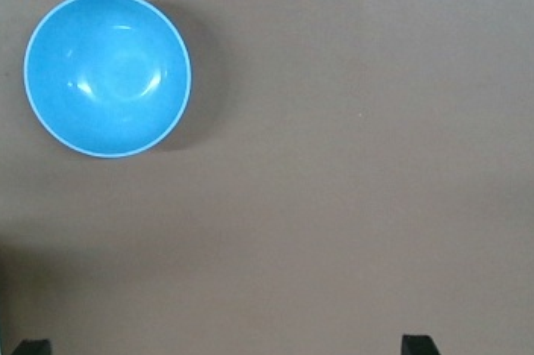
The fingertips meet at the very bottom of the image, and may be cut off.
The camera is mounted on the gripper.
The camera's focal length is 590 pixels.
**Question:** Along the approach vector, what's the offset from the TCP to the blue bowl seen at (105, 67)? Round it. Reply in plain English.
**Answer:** The blue bowl seen at (105, 67) is 36 centimeters ahead.

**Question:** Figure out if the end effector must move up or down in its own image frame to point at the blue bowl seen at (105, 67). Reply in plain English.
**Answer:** Looks like up.

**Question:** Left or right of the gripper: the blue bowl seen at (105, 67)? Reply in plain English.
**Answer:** Hmm, left.

